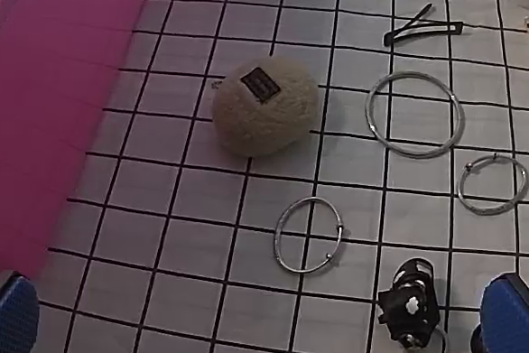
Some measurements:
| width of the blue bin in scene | Not in view |
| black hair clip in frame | Yes |
